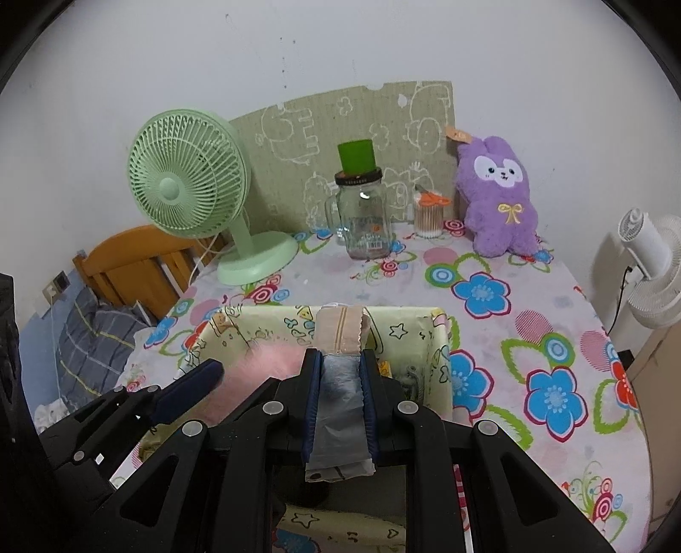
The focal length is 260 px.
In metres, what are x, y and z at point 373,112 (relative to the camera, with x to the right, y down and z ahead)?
(0.063, -0.325, 0.394)

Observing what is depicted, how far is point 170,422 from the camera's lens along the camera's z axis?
108mm

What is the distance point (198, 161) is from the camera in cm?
27.6

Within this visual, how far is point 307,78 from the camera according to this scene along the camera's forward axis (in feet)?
1.189

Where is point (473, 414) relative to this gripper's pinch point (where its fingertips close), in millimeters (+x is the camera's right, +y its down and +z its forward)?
(121, 75, 67)

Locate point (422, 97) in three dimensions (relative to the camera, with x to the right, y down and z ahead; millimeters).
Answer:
(151, -346, 356)

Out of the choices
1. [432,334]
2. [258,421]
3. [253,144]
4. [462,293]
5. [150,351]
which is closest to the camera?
[258,421]

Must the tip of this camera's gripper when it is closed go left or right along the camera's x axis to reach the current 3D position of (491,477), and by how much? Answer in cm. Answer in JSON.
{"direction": "right", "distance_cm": 3.9}

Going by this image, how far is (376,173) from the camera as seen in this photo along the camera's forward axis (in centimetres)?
34.7

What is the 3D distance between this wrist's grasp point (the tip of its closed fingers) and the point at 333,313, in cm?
2.6

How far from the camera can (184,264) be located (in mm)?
657

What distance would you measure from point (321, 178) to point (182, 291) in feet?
1.869

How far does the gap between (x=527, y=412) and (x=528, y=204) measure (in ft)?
1.060

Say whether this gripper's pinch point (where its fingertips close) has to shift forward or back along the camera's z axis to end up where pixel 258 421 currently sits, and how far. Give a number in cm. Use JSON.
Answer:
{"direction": "back", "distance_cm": 5.7}

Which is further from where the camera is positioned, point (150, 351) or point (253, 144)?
point (253, 144)

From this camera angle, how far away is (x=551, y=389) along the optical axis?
0.606 feet

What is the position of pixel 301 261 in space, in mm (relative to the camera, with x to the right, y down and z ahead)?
(-68, -54, 469)

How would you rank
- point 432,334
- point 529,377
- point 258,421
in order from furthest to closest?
point 529,377 > point 432,334 > point 258,421

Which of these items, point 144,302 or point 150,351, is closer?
point 150,351

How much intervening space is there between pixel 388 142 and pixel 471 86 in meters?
0.204

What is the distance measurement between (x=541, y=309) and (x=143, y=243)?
3.102 ft

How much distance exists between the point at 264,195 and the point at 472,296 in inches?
18.03

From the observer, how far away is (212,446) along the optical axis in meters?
0.064

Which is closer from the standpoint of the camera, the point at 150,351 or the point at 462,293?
the point at 462,293

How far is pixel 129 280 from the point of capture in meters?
0.756

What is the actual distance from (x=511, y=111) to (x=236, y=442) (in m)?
0.585

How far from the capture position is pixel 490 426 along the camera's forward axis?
2.60 inches
